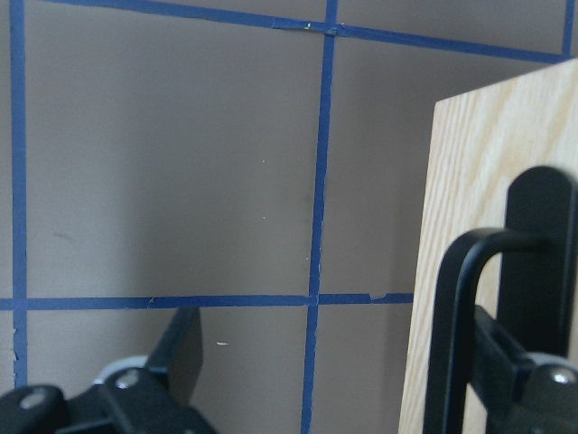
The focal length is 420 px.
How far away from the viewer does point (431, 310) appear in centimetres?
22.7

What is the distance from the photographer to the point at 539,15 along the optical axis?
397mm

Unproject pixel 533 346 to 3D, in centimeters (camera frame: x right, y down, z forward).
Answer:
(8.2, 4.5, 14.6)

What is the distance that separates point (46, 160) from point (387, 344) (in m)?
0.332

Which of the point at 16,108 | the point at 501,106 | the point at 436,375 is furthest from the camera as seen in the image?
the point at 16,108

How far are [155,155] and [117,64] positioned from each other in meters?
0.075

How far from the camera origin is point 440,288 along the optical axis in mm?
139

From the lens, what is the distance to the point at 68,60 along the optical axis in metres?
0.321

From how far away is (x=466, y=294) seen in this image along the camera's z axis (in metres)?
0.131

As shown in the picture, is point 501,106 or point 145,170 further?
point 145,170

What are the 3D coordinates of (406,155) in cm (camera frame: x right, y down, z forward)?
(10.0, -5.4, 38.3)

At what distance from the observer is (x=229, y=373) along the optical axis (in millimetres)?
372

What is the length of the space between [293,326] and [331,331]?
0.121 ft

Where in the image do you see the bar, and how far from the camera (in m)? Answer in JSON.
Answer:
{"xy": [449, 334], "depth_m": 0.132}

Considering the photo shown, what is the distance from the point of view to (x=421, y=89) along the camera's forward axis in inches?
14.95

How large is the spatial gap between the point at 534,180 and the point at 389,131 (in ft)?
0.771

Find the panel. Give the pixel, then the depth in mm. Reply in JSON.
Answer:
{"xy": [470, 182], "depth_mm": 202}

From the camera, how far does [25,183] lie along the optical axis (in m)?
0.324

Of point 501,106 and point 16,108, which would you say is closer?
point 501,106
